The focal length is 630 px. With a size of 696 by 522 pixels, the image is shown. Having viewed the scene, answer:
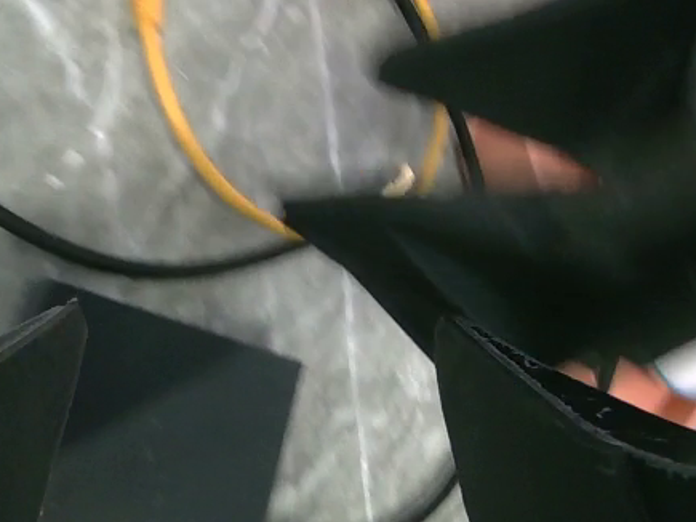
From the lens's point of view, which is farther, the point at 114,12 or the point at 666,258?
the point at 114,12

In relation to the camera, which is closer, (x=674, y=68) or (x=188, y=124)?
(x=674, y=68)

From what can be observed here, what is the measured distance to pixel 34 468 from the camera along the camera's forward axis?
11.6 cm

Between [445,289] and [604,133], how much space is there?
7.7 centimetres

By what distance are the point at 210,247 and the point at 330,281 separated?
61 millimetres

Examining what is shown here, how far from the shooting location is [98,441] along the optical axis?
0.605 ft

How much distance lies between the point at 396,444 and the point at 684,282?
0.211m

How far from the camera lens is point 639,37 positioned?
0.164 meters

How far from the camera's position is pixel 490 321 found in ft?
0.492

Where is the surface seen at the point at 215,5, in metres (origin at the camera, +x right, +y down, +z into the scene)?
(-0.054, -0.104, 0.248)

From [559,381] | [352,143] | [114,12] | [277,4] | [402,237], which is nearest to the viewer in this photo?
[559,381]

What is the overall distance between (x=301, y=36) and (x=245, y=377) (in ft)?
0.502

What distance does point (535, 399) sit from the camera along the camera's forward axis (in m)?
0.096

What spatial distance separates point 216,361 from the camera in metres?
0.212

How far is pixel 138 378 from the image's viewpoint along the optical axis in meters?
0.194

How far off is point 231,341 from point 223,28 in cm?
12.8

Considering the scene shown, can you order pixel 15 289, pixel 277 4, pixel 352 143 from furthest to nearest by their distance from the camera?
pixel 352 143 > pixel 277 4 > pixel 15 289

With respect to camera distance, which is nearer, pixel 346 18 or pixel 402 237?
pixel 402 237

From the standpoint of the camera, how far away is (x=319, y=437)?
0.270 metres

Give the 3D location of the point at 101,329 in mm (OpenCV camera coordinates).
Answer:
(-76, 21, 187)

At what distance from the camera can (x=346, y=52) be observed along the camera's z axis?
0.293 m

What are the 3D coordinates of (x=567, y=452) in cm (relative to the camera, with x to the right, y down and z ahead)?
(2.8, 2.4, 8.3)

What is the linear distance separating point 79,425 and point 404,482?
0.170 m
